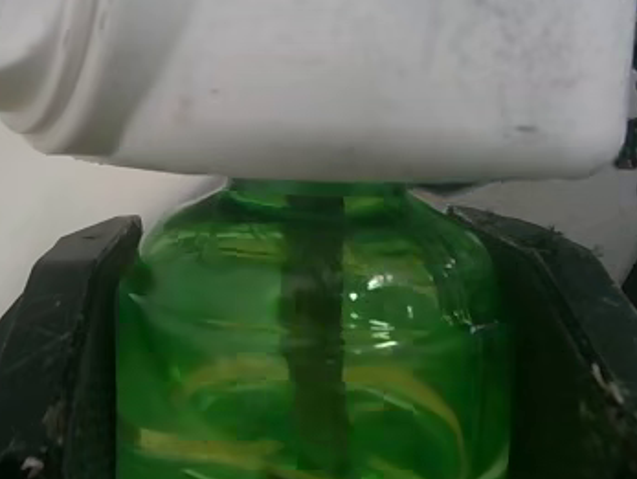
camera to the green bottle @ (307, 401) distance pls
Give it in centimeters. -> 7.0 centimeters
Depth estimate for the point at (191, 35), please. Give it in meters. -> 0.054 meters
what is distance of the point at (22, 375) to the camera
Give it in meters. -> 0.062 meters
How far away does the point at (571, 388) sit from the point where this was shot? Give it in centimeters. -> 6.8 centimeters
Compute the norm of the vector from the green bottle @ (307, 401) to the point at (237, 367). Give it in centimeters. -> 0.7 centimeters
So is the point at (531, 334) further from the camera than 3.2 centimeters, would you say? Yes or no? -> yes
